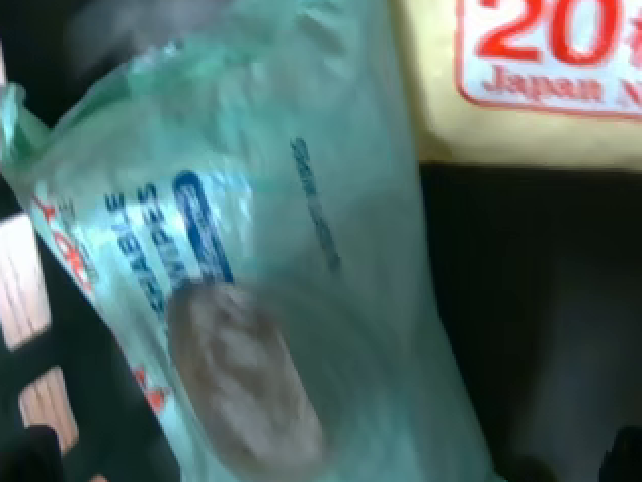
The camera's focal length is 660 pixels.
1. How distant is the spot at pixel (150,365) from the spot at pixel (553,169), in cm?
7.9cm
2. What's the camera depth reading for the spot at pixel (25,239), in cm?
The depth is 12.9cm.
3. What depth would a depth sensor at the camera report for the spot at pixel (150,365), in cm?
I'd estimate 11.7cm.
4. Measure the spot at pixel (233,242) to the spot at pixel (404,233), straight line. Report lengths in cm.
Around 2.7cm.
